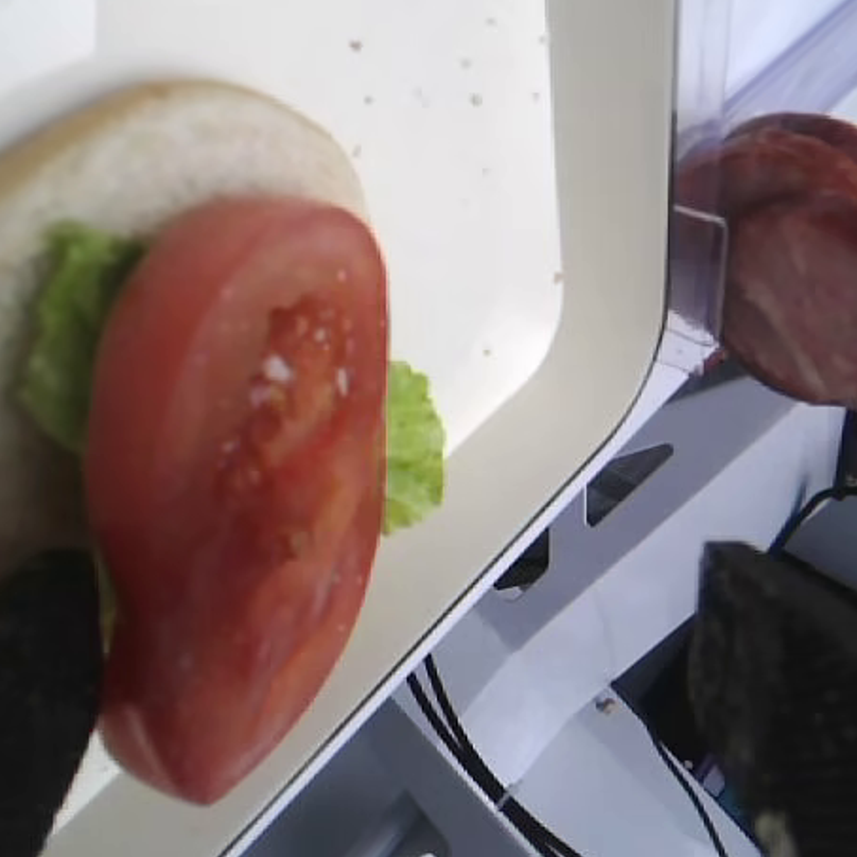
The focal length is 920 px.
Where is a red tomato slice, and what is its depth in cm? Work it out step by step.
Location: (233, 451)
Endpoints: (224, 794), (241, 198)
Size in pixels = √((241 - 224)² + (794 - 198)²) = 596 px
Real size ≈ 8.0 cm
Distance from the camera = focal length · real size / size in pixels = 920 · 8.0 / 596 = 12.3 cm
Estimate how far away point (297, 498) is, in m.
0.125
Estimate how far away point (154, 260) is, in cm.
11.5
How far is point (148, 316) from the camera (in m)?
0.110
